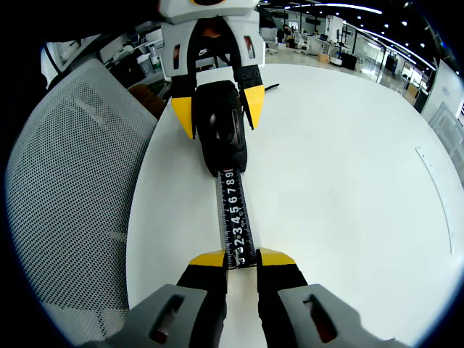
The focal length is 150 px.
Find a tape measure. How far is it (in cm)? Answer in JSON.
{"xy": [237, 239], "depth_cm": 11.8}
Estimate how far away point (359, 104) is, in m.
0.26
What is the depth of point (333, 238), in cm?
12.2
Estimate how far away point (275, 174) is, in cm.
16.8
